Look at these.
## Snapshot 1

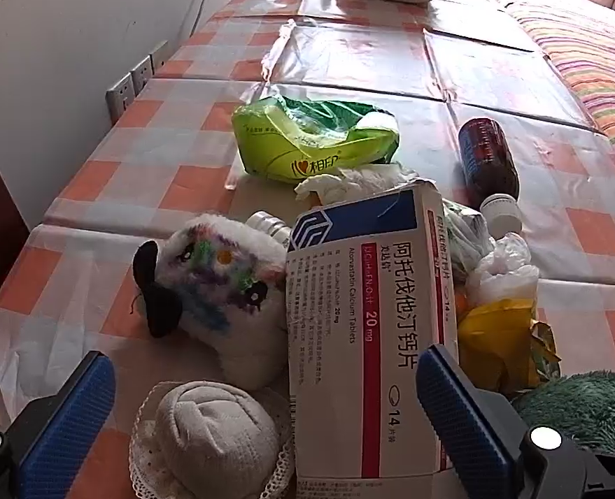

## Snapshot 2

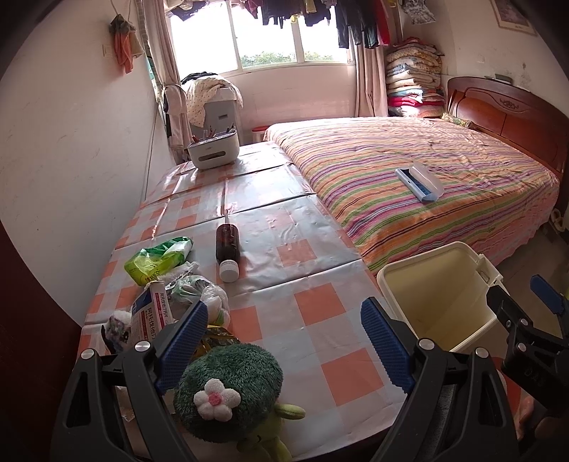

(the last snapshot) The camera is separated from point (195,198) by 24 inches.
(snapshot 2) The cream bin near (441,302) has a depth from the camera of 14 inches.
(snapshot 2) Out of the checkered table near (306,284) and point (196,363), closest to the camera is point (196,363).
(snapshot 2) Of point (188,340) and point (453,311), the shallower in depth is point (188,340).
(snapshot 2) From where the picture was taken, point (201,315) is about 4 inches away.
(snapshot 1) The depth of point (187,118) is 15 inches.
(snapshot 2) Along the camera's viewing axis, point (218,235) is 15 inches out.
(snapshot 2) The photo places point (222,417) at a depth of 4 inches.
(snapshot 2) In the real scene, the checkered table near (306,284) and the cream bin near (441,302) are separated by 12 inches, point to point.
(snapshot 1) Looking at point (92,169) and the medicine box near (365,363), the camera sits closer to the medicine box near (365,363).
